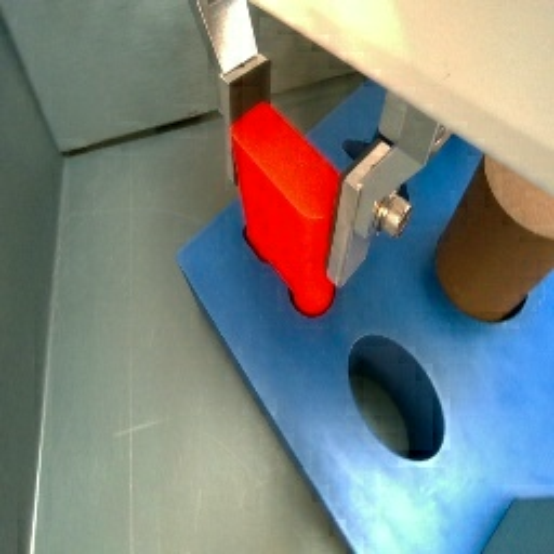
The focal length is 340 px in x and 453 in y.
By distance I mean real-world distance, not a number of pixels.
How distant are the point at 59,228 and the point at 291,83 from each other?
0.198 m

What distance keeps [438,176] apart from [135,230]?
202 mm

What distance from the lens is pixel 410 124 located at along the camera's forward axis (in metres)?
0.097

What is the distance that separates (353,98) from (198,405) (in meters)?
0.181

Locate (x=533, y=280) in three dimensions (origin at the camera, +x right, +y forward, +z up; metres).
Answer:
(0.099, 0.127, 0.000)

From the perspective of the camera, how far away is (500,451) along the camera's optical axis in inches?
5.30

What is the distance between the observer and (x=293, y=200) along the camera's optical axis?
0.125 metres

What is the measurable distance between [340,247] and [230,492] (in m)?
0.118

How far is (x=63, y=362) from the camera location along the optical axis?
21.1 cm

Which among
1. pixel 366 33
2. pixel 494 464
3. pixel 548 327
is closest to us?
pixel 366 33

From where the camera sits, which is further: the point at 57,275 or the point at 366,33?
the point at 57,275

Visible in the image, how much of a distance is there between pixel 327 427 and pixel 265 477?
0.173 ft

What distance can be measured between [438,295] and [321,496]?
9.1 centimetres

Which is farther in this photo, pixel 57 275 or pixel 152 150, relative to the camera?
pixel 152 150

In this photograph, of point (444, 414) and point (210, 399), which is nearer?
point (444, 414)

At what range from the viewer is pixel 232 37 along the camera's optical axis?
0.440ft

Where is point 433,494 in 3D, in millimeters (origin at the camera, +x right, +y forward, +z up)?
(66, 135, -65)

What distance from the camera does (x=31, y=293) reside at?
0.215 metres

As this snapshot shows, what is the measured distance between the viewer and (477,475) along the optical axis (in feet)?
0.441

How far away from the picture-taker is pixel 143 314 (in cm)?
21.9

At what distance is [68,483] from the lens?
7.27 inches

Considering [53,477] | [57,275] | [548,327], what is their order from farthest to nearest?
[57,275] → [53,477] → [548,327]

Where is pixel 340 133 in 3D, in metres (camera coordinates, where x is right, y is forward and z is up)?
(0.046, 0.220, 0.071)
